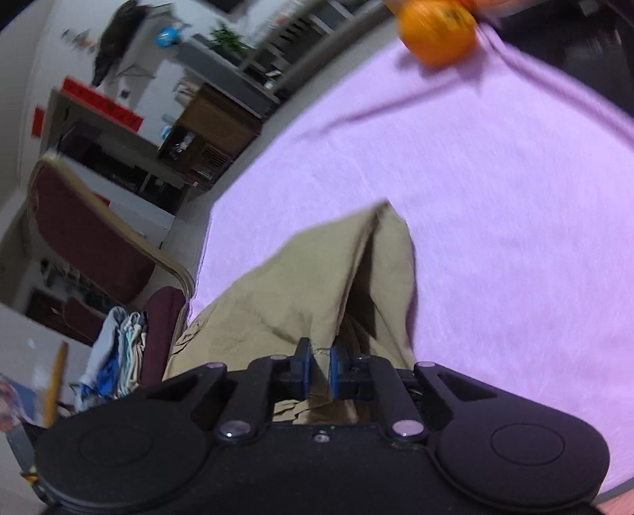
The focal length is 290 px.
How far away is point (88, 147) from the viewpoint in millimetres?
2657

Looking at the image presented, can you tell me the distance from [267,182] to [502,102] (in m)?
0.39

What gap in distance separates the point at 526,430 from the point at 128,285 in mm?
807

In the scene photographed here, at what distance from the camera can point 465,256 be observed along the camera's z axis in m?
0.18

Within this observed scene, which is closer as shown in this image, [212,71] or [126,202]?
[212,71]

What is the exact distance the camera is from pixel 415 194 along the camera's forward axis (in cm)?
24.0

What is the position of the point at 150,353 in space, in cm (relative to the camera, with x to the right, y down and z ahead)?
(-32.9, 15.0, 47.9)

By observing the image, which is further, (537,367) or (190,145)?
(190,145)

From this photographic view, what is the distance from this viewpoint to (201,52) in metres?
1.55

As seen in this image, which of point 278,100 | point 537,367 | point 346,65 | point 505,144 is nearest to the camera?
point 537,367

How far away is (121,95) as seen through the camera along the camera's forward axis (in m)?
1.81

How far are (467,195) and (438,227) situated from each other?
0.04 metres

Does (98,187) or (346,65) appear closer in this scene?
(346,65)

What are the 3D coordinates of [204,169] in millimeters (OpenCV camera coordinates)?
(-1019, -906, 2275)

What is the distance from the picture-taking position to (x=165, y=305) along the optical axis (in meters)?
0.54

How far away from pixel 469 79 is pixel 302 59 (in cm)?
194.0

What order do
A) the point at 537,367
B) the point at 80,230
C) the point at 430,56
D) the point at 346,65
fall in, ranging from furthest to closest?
the point at 346,65, the point at 80,230, the point at 430,56, the point at 537,367

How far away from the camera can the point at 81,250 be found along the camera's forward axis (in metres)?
0.58

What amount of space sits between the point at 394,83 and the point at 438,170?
0.20m

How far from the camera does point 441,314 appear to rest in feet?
0.60

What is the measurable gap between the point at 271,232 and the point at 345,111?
0.21 m

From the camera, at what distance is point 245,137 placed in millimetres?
2054

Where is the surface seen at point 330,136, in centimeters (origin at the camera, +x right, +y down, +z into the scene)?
(1.1, -20.1, 39.5)
